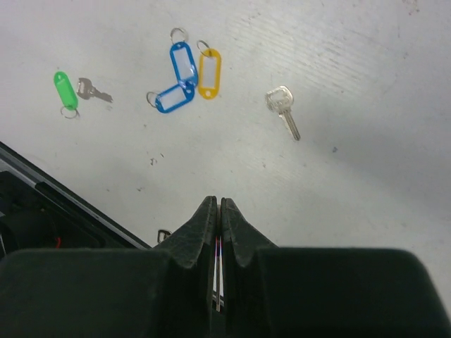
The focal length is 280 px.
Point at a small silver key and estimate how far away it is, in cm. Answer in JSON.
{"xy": [87, 91], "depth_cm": 33.3}
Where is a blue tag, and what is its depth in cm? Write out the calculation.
Pixel: (180, 53)
Opposite edges: (177, 42), (189, 82)
Span in pixels = sqrt((189 - 177)**2 + (82 - 42)**2) = 42 px
Real span ~ 4.2 cm
Distance = focal length * real span / span in pixels = 280 * 4.2 / 42 = 28.0 cm
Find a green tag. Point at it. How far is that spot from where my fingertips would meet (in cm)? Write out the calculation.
Where the fingertips would meet: pixel (218, 203), depth ~ 14.9 cm
Green tag: pixel (66, 91), depth ~ 34.4 cm
Ahead = object depth - fingertip depth = 34.4 - 14.9 = 19.5 cm
Right of the fingertips ~ -19.4 cm
Down from the fingertips ~ -11.4 cm
Distance = sqrt(ahead**2 + right**2 + down**2) = sqrt(19.5**2 + (-19.4)**2 + (-11.4)**2) = 29.8 cm
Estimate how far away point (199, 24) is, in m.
0.270
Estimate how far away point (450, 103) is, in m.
0.221
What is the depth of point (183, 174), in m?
0.317
